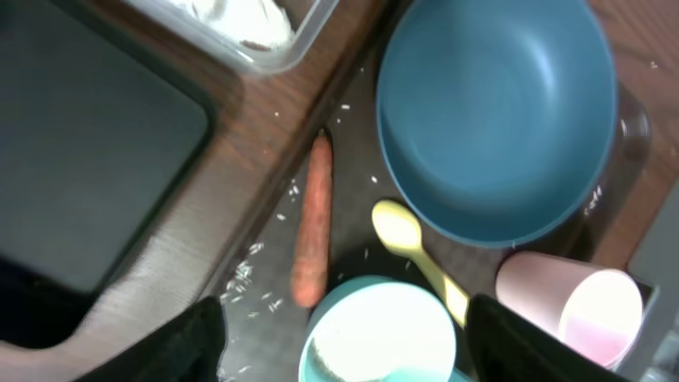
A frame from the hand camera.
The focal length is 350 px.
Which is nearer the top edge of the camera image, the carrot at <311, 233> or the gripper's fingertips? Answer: the carrot at <311, 233>
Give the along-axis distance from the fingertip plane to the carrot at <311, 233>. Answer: 142 millimeters
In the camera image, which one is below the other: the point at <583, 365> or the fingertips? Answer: the point at <583, 365>
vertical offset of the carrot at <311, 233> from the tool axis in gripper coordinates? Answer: down: 67 millimeters
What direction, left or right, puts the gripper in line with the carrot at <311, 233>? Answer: left
